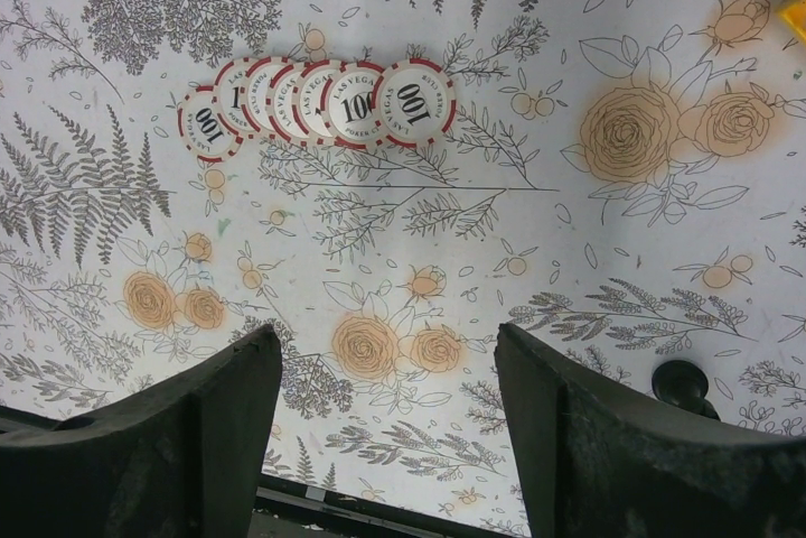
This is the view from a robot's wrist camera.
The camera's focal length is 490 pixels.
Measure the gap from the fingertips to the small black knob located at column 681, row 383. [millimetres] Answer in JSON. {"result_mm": 162}
